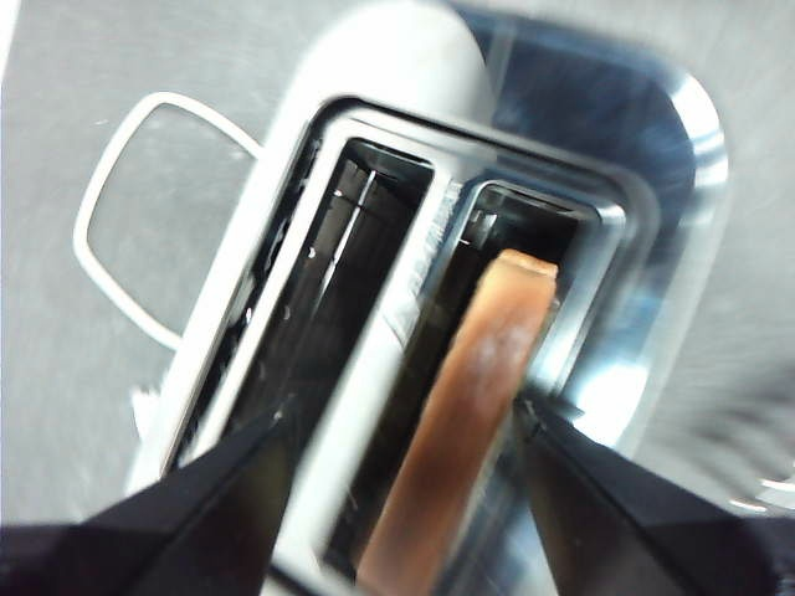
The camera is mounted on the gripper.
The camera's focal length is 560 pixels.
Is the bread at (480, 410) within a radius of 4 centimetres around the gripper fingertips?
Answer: Yep.
